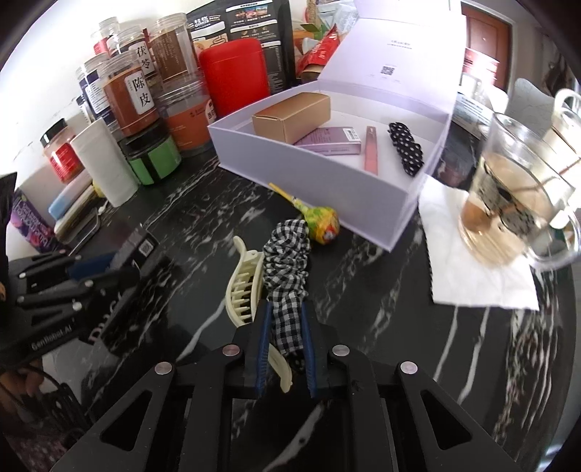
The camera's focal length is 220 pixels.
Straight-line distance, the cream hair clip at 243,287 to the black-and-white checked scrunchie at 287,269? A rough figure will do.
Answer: 4 cm
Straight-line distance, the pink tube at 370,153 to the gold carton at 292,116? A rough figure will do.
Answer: 9 cm
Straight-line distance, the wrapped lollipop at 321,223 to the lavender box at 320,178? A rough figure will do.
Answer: 4 cm
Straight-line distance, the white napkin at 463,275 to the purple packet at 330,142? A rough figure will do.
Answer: 19 cm
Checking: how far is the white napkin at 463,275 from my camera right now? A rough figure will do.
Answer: 13 cm
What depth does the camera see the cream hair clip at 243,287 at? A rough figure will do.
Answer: 15 cm
